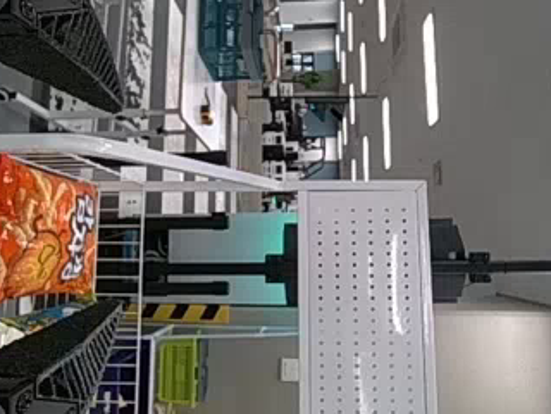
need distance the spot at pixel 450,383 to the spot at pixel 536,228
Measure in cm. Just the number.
115
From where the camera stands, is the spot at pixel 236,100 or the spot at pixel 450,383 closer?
spot at pixel 450,383
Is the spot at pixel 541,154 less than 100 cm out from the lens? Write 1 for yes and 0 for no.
0
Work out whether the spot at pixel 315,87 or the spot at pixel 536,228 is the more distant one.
spot at pixel 315,87
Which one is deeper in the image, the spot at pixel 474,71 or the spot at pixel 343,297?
spot at pixel 474,71
